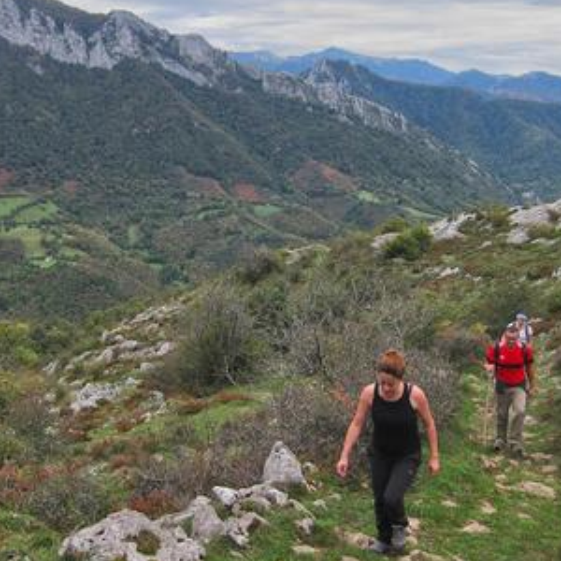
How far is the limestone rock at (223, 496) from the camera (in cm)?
925.0
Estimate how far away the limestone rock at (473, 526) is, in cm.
986.3
